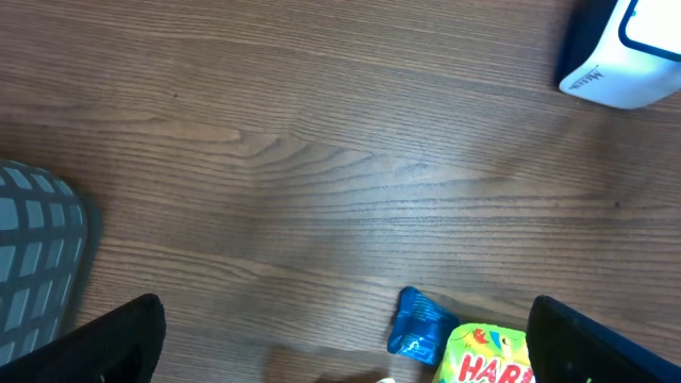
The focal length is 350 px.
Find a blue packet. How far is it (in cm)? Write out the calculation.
Pixel: (427, 323)
Opposite edges: (414, 357), (431, 301)
Apparent span = √((431 - 414)² + (357 - 301)²) = 59 px
Physical span ≈ 5.2 cm
Depth = focal length · physical span / apparent span = 350 · 5.2 / 59 = 30.8 cm
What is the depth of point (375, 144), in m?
0.345
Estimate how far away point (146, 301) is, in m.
0.088
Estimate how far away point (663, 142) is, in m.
0.357
